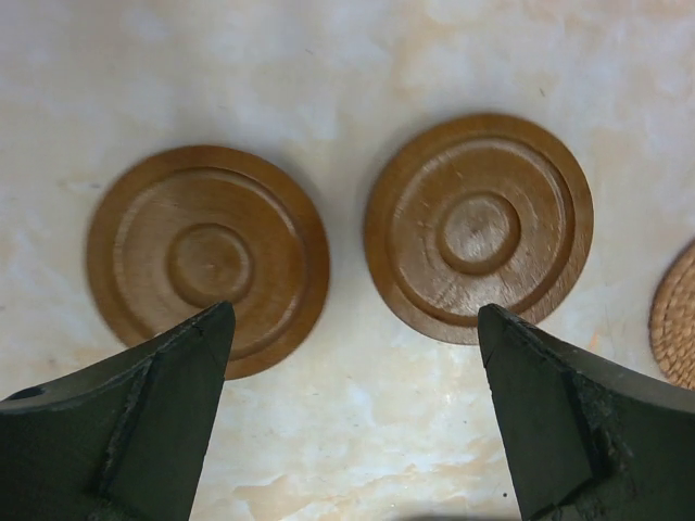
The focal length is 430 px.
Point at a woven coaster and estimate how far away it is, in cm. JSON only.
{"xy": [671, 320], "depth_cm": 22.1}
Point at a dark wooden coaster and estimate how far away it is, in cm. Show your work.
Position in the image: (201, 227)
Edge pixels: (93, 218), (326, 294)
Apparent size = √((326 - 93)² + (294 - 218)²) = 245 px
Physical size ≈ 10.8 cm
Distance = focal length × physical size / apparent size = 430 × 10.8 / 245 = 19.0 cm
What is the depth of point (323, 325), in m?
0.213
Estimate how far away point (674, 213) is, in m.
0.211
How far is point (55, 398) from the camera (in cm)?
7.0
